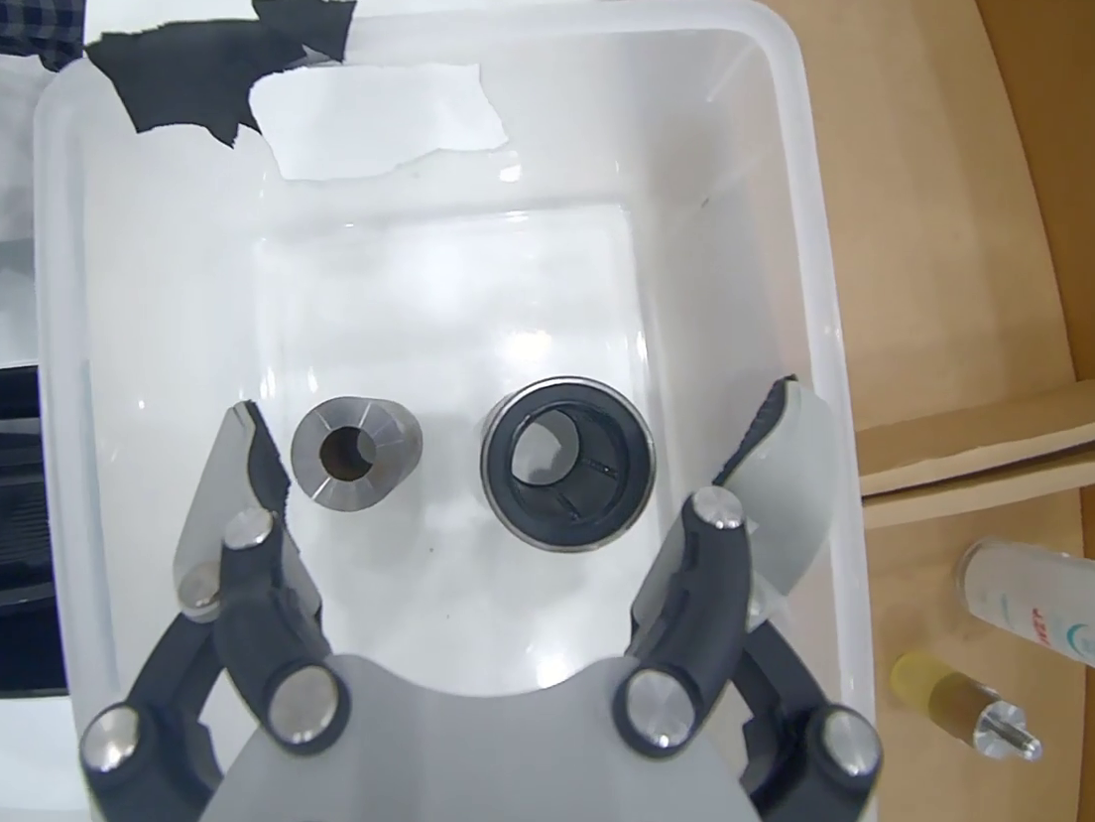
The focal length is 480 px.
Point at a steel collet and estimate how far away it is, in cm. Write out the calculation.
Location: (354, 457)
Edge pixels: (314, 409), (394, 489)
Size in the image = sqrt((394 - 314)**2 + (489 - 409)**2) = 113 px
True size ~ 3.6 cm
Depth = focal length * true size / size in the image = 480 * 3.6 / 113 = 15.3 cm
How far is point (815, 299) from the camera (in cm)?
11.2
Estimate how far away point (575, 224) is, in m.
0.21
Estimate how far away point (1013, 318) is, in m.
0.21
